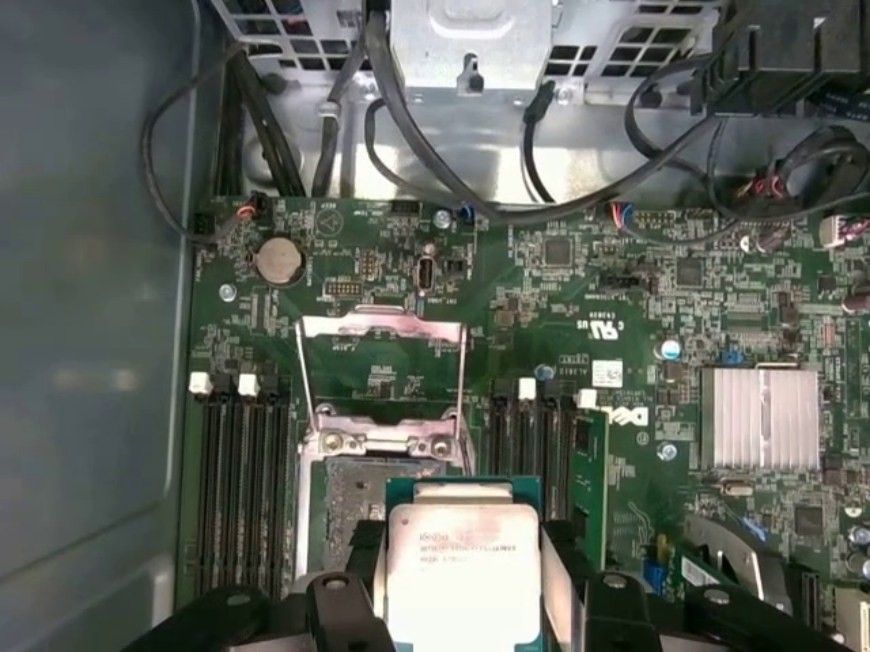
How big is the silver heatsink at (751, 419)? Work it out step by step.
True size ≈ 4.7 cm
Edges: (702, 419), (819, 419)
Apparent size = 819 − 702 = 117 px
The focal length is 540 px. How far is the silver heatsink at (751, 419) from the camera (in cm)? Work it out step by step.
Distance = focal length × true size ÷ apparent size = 540 × 4.7 ÷ 117 = 21.7 cm
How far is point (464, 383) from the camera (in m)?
0.238
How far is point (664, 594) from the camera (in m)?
0.215
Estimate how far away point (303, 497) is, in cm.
23.2
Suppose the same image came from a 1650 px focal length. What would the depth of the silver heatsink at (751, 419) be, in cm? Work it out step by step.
Distance = focal length × true size ÷ apparent size = 1650 × 4.7 ÷ 117 = 66.3 cm
